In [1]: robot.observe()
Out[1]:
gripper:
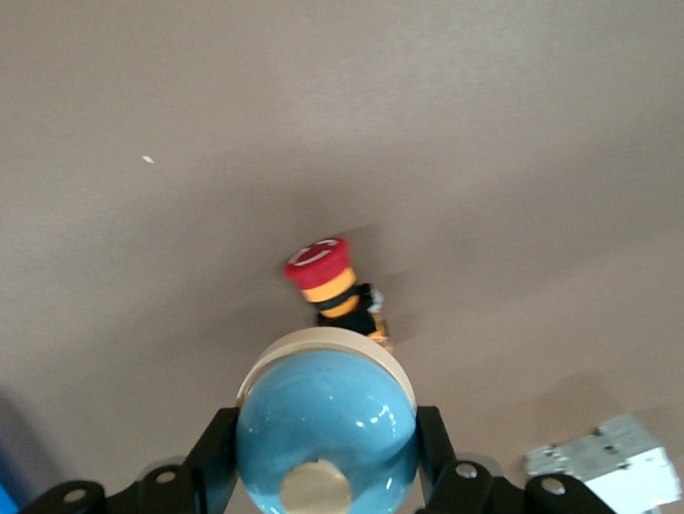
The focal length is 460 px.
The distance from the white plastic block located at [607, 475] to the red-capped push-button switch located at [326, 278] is 21.2 cm.
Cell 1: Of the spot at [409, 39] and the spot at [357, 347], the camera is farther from the spot at [409, 39].
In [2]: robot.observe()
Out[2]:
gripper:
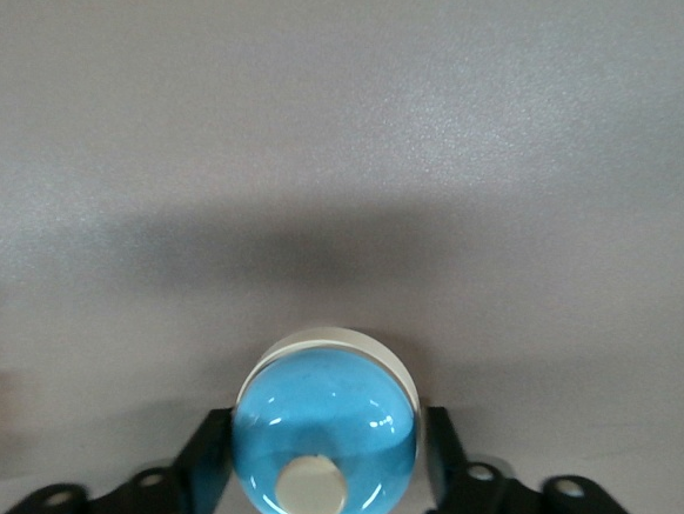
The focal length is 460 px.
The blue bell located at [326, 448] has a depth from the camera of 12.5 cm.
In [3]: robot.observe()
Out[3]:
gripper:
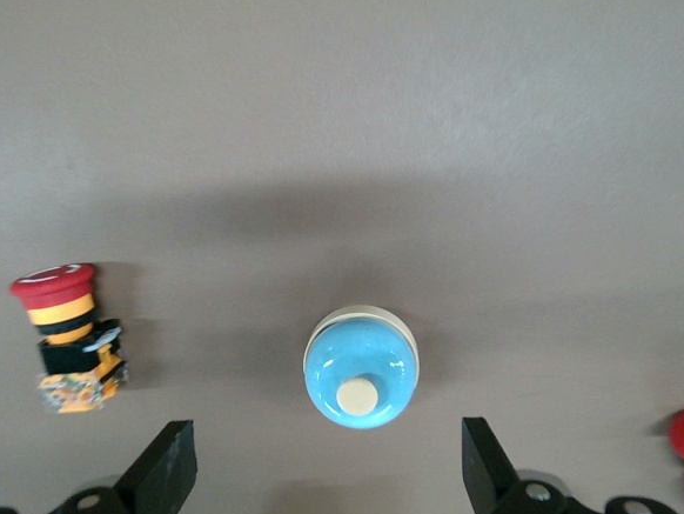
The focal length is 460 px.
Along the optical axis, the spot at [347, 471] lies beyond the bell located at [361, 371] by 5.5 cm.
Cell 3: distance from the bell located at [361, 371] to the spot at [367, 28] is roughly 16.7 cm
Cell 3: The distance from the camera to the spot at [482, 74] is 22.1 cm.
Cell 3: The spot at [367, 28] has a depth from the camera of 22.2 cm.
